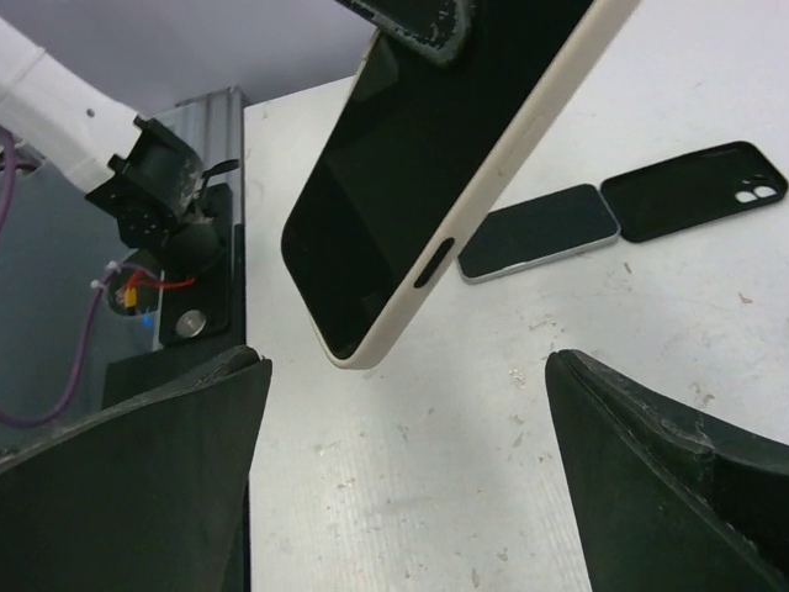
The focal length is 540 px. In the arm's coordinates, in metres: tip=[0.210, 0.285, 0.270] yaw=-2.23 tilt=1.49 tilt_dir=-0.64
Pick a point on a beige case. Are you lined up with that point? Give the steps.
Beige case: at (490, 179)
Where the gripper would land if lowered straight down: (481, 544)
Offset right in the picture ≈ 0.028 m
Offset up in the picture ≈ 0.034 m
Picture right, in the arm's axes = (cos(yaw), sin(yaw)) = (cos(-2.23), sin(-2.23)) = (-0.612, -0.790)
Picture up, in the arm's axes = (-sin(yaw), cos(yaw)) = (0.790, -0.612)
Move = offset right × picture right + offset up × picture up = 0.028 × (-0.612, -0.790) + 0.034 × (0.790, -0.612) = (0.010, -0.043) m
Goal = tip + move = (0.210, 0.285) + (0.010, -0.043) = (0.220, 0.242) m
Distance to move = √(0.010² + (-0.043)²) = 0.044 m
Lined up (within 0.02 m)? 0.044 ≥ 0.02, so no
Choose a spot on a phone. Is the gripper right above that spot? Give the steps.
Phone: at (439, 130)
Where the gripper would land if lowered straight down: (481, 544)
Offset right in the picture ≈ 0.015 m, after correcting for the viewing angle (in raw pixels, the point is left of the landing spot)
Offset up in the picture ≈ 0.054 m
Picture right, in the arm's axes = (cos(yaw), sin(yaw)) = (cos(-2.23), sin(-2.23)) = (-0.612, -0.790)
Picture up, in the arm's axes = (-sin(yaw), cos(yaw)) = (0.790, -0.612)
Move = offset right × picture right + offset up × picture up = 0.015 × (-0.612, -0.790) + 0.054 × (0.790, -0.612) = (0.033, -0.045) m
Goal = tip + move = (0.210, 0.285) + (0.033, -0.045) = (0.243, 0.240) m
Distance to move = √(0.033² + (-0.045)²) = 0.056 m
Lined up (within 0.02 m)? 0.056 ≥ 0.02, so no
